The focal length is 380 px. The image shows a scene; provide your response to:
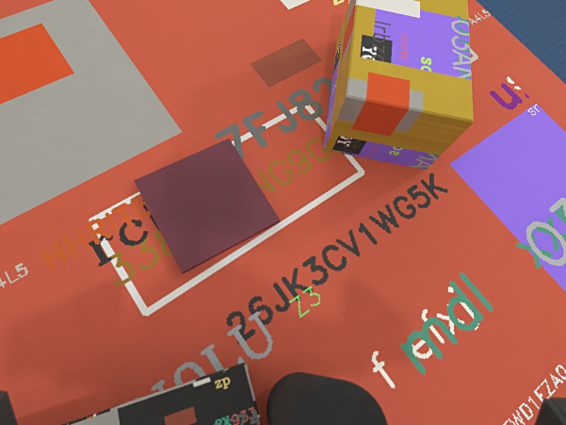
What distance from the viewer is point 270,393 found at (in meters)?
0.166

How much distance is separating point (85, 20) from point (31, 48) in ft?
0.117

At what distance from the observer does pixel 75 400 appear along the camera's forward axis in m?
0.161

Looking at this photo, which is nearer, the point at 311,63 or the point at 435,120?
the point at 435,120

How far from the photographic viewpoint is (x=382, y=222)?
0.680ft

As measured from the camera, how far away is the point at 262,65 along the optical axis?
0.775 feet

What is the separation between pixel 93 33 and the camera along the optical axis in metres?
0.230

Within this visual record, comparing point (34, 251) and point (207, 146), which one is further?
point (207, 146)

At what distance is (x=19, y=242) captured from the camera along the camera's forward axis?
18.1cm

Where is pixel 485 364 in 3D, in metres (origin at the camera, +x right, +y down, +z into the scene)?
(0.099, 0.074, 0.186)

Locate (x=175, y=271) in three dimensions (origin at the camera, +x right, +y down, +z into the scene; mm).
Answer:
(-52, 29, 185)

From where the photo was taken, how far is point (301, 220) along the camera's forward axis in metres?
0.202

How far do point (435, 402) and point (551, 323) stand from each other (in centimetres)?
7.8

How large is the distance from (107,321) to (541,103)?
29.0cm

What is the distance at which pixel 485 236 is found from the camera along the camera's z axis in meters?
0.212

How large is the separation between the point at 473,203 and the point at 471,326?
70mm

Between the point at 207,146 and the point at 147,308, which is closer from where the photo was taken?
the point at 147,308

